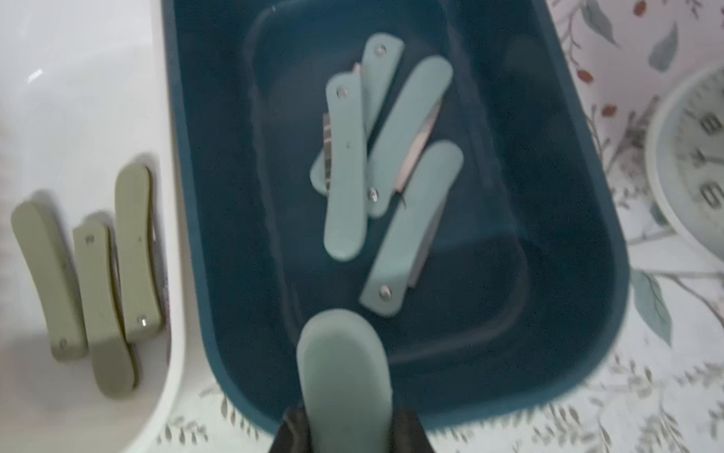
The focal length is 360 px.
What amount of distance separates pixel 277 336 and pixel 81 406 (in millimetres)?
132

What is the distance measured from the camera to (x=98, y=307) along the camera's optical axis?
20.3cm

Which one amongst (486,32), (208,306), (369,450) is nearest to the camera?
(369,450)

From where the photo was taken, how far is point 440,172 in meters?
0.200

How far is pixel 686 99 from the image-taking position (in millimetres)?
159

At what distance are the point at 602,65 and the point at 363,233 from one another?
16.9cm

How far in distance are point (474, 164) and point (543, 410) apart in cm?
12.7

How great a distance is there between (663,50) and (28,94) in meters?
0.407

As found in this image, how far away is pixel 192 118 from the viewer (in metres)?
0.163

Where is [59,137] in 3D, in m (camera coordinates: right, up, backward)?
(-0.207, 0.057, -0.236)

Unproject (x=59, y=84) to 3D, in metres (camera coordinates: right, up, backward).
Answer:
(-0.212, 0.092, -0.241)

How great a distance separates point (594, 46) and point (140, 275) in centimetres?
29.8

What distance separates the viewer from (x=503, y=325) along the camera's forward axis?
18.9 cm

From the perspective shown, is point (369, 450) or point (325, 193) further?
point (325, 193)

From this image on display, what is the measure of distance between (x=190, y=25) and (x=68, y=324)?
174 mm

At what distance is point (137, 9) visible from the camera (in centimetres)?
21.8

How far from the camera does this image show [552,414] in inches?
7.36

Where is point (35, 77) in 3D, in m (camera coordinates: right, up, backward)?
(-0.226, 0.096, -0.238)

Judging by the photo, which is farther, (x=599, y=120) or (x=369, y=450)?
(x=599, y=120)

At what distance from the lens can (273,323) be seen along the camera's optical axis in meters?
0.190

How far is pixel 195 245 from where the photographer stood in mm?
146

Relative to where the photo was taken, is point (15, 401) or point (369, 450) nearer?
point (369, 450)

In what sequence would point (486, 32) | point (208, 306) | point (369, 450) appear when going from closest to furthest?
point (369, 450)
point (208, 306)
point (486, 32)
